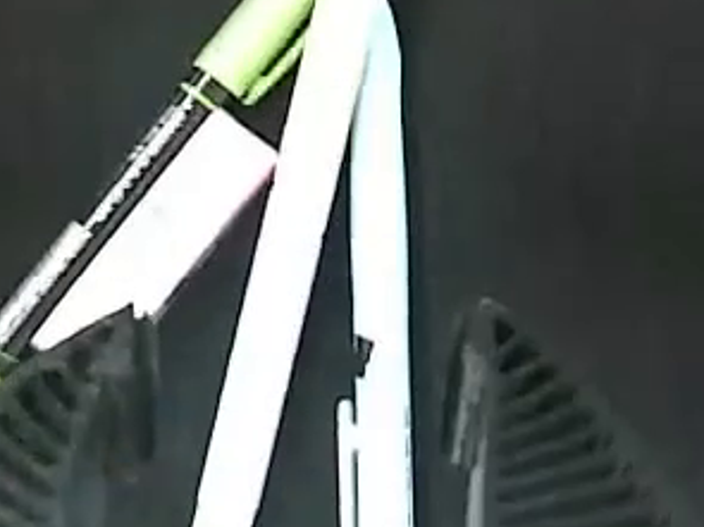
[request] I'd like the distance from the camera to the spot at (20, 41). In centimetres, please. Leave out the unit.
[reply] 22.2
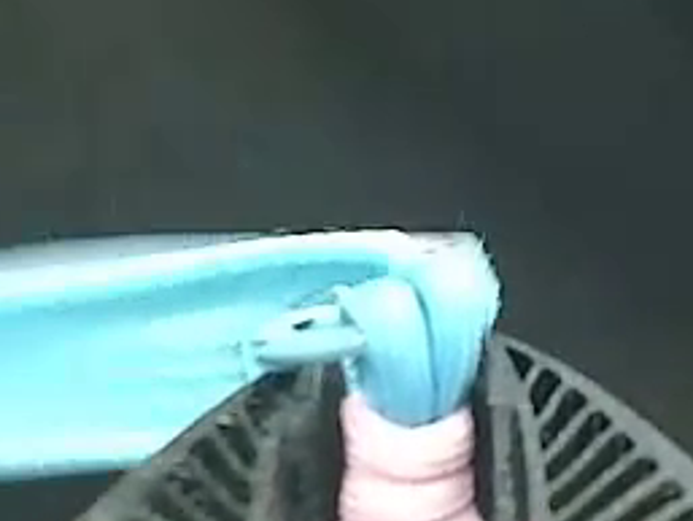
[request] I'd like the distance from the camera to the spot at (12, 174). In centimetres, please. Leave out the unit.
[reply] 37.8
